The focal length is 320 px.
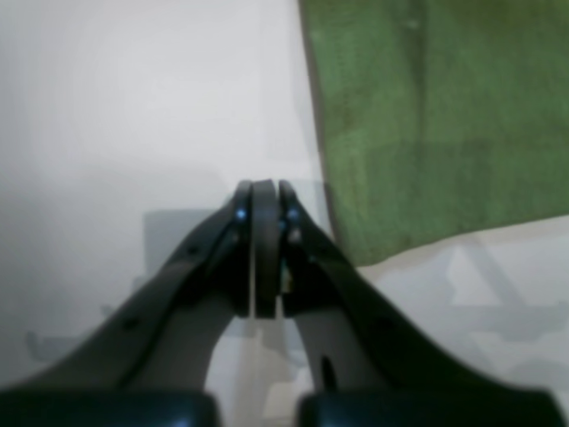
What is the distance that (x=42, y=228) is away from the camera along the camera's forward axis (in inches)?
5.39

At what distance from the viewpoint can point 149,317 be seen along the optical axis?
2.44 inches

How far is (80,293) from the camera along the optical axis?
146 mm

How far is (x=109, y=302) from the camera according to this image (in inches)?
5.77

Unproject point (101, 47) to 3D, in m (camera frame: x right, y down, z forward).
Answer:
(-0.071, -0.064, 0.120)

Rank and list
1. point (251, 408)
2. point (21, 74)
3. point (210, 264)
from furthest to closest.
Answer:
point (251, 408) → point (21, 74) → point (210, 264)

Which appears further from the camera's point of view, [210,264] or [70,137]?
[70,137]

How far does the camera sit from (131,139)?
0.129 meters

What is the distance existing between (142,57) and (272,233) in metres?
0.087

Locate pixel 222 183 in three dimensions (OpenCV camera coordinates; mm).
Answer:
(-26, -13, 134)

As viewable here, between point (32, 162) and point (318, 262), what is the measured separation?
131 millimetres

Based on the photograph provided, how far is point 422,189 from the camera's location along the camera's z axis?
0.442 feet

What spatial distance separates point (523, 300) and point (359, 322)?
5.32 inches

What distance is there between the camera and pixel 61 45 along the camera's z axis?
0.120 meters

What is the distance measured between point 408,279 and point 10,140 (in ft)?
0.612

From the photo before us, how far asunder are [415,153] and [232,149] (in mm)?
73

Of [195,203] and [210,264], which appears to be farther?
[195,203]

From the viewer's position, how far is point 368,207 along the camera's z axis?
13.3 centimetres

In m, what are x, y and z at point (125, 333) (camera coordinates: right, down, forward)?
(-0.030, 0.023, 0.058)

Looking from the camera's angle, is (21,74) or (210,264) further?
(21,74)

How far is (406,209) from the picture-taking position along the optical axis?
135 mm

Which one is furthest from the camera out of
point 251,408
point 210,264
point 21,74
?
point 251,408

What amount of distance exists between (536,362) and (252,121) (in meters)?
0.180
